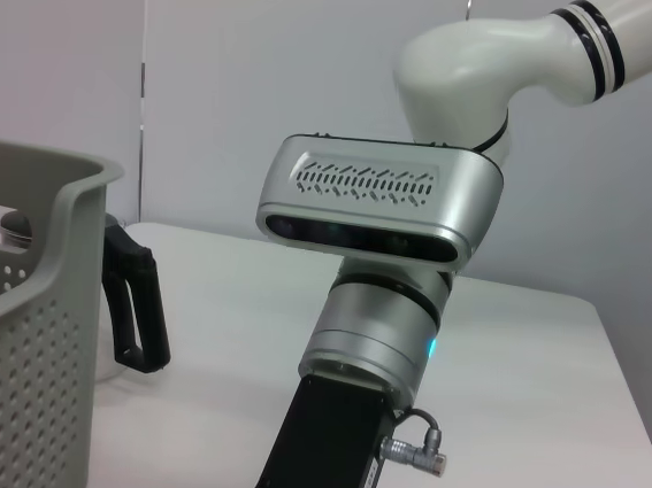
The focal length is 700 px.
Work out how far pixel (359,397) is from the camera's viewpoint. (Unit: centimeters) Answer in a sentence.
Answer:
The depth of pixel (359,397) is 31.9 centimeters.
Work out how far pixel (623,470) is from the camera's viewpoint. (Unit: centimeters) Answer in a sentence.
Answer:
The depth of pixel (623,470) is 48.9 centimeters.
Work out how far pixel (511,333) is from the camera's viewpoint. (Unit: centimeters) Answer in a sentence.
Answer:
The depth of pixel (511,333) is 69.1 centimeters.
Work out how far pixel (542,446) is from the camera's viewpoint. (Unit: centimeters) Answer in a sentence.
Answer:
The depth of pixel (542,446) is 50.6 centimeters.
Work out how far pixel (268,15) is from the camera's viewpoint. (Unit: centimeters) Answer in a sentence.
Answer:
The depth of pixel (268,15) is 80.4 centimeters.
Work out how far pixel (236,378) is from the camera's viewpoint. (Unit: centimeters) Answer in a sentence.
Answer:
The depth of pixel (236,378) is 54.0 centimeters.
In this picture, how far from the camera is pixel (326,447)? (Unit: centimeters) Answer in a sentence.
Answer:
The distance between the lens and pixel (326,447) is 30.6 centimeters.
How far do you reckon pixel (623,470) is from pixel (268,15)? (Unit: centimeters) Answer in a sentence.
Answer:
The vector from pixel (623,470) to pixel (268,15) has a length of 58.9 centimeters.
